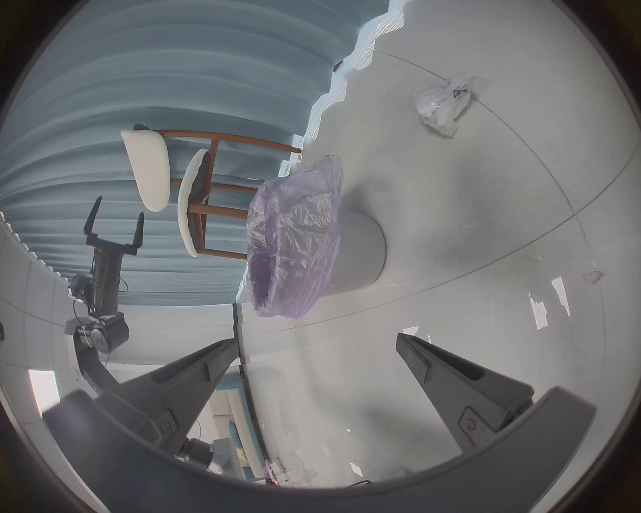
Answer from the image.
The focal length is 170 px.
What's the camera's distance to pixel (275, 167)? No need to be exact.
Roughly 35 inches.

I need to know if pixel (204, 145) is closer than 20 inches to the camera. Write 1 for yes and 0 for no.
0

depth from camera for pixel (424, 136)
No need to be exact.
It's 10 inches away.

